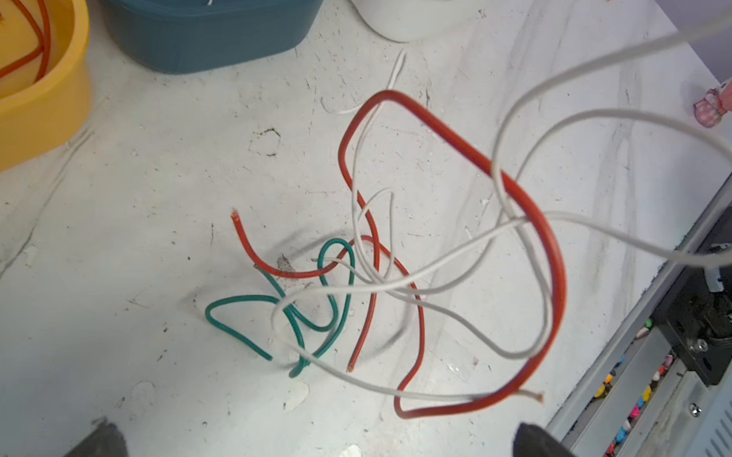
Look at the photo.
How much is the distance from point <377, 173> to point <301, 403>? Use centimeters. About 15.7 cm.
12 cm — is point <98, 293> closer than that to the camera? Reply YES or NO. NO.
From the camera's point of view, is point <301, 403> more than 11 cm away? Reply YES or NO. YES.
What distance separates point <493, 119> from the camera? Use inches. About 14.1 in.
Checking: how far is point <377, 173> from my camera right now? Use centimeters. About 29.3 cm.
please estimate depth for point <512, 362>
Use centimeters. About 29.3 cm.
